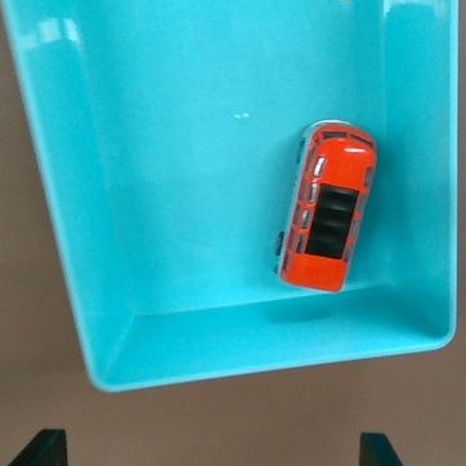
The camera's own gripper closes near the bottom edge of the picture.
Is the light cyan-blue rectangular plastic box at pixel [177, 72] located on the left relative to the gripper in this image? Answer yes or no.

yes

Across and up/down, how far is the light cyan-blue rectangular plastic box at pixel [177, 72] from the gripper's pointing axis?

4.0 cm to the left; 17.3 cm up

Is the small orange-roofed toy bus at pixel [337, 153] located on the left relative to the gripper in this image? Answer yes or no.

no

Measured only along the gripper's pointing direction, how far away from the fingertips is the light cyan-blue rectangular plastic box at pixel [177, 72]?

21.7 cm

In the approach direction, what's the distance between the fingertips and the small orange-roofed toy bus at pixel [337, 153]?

18.4 cm

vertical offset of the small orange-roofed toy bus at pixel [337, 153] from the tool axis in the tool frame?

11.2 cm up

